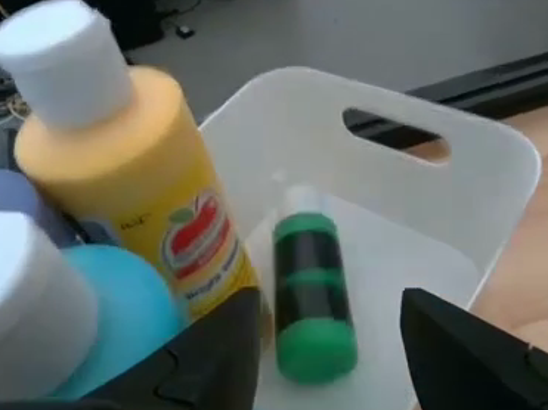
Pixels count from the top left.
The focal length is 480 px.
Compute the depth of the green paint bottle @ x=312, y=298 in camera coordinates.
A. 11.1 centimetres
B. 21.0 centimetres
B.
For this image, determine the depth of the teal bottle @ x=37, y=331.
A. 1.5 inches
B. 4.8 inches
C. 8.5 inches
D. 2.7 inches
D.
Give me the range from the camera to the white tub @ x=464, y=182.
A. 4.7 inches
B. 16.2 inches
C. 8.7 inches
C.
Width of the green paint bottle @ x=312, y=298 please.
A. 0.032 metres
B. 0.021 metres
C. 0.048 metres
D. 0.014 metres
A.
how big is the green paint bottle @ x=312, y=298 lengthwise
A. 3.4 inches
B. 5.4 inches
A.
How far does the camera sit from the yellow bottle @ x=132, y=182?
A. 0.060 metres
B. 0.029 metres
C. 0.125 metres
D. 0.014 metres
C.
